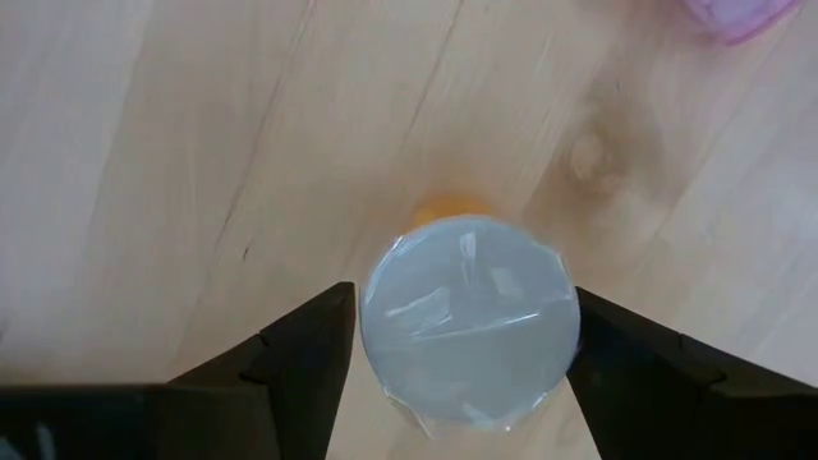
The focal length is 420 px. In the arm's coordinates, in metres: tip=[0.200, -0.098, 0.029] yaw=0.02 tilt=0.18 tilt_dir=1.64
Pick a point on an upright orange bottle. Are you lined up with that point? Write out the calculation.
Upright orange bottle: pixel (467, 335)
Going straight down, the gripper lands at: (450, 306)
Offset right in the image ≈ 0.002 m
Offset up in the image ≈ 0.002 m
Image right, in the arm's axes = (cos(yaw), sin(yaw)) = (cos(0.02), sin(0.02)) = (1.000, 0.020)
Image up, in the arm's axes = (-sin(yaw), cos(yaw)) = (-0.020, 1.000)
Move = offset right × image right + offset up × image up = 0.002 × (1.000, 0.020) + 0.002 × (-0.020, 1.000) = (0.002, 0.002) m
Target = tip + move = (0.200, -0.098) + (0.002, 0.002) = (0.202, -0.096) m
Length of the move = √(0.002² + 0.002²) = 0.003 m
Lined up (within 0.02 m)? 0.003 < 0.02, so yes
